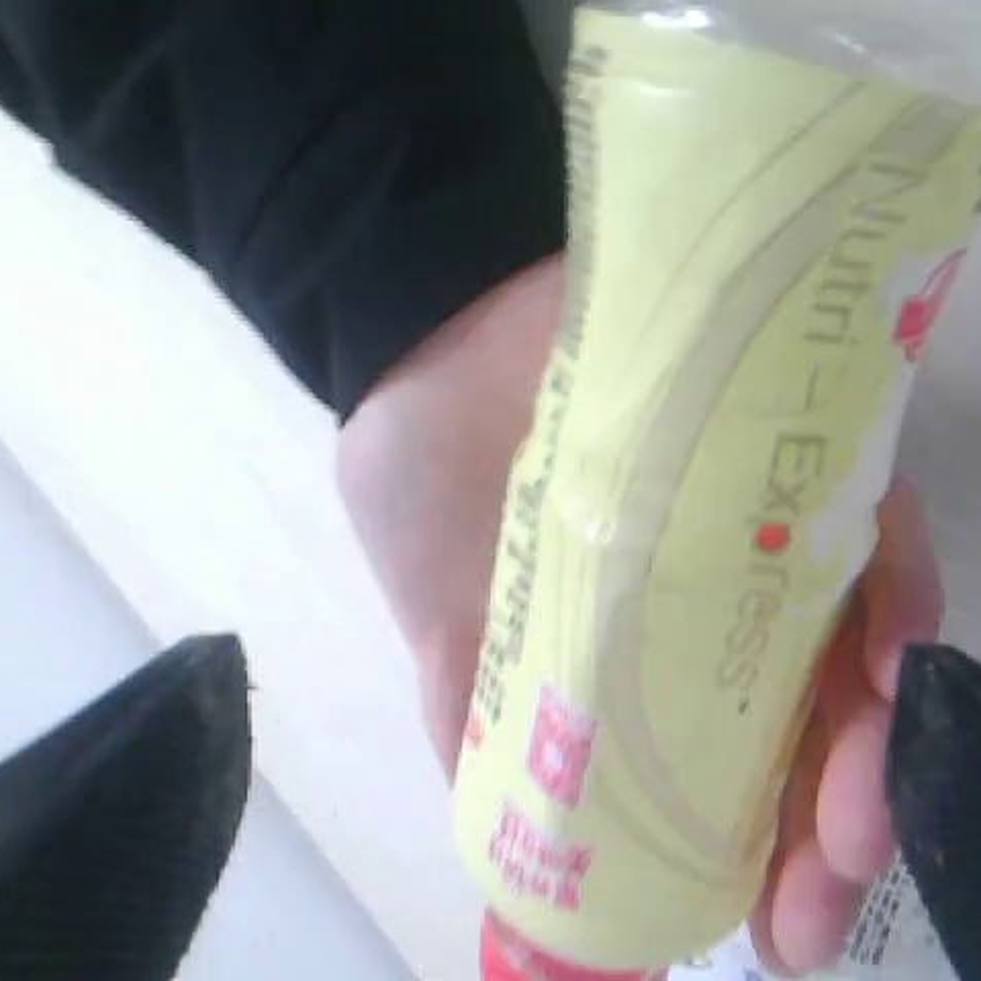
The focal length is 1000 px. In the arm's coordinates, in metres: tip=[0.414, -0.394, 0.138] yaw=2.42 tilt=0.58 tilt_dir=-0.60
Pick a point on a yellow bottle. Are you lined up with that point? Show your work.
Yellow bottle: at (716, 532)
Going straight down, the gripper lands at: (697, 597)
Offset right in the picture ≈ 0.001 m
Offset up in the picture ≈ 0.011 m
Picture right, in the arm's axes = (cos(yaw), sin(yaw)) = (cos(2.42), sin(2.42)) = (-0.751, 0.661)
Picture up, in the arm's axes = (-sin(yaw), cos(yaw)) = (-0.661, -0.751)
Move = offset right × picture right + offset up × picture up = 0.001 × (-0.751, 0.661) + 0.011 × (-0.661, -0.751) = (-0.008, -0.008) m
Goal = tip + move = (0.414, -0.394) + (-0.008, -0.008) = (0.406, -0.402) m
Length of the move = √((-0.008)² + (-0.008)²) = 0.011 m
Lined up (within 0.02 m)? 0.011 < 0.02, so yes
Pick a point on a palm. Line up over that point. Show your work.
Palm: at (432, 514)
Going straight down, the gripper lands at: (697, 597)
Offset right in the picture ≈ -0.072 m
Offset up in the picture ≈ -0.019 m, after correcting for the viewing angle (in raw pixels, the point is above the landing spot)
Picture right, in the arm's axes = (cos(yaw), sin(yaw)) = (cos(2.42), sin(2.42)) = (-0.751, 0.661)
Picture up, in the arm's axes = (-sin(yaw), cos(yaw)) = (-0.661, -0.751)
Move = offset right × picture right + offset up × picture up = -0.072 × (-0.751, 0.661) + (-0.019) × (-0.661, -0.751) = (0.067, -0.033) m
Goal = tip + move = (0.414, -0.394) + (0.067, -0.033) = (0.481, -0.427) m
Length of the move = √(0.067² + (-0.033)²) = 0.075 m
Lined up already (within 0.02 m)? 0.075 ≥ 0.02, so no
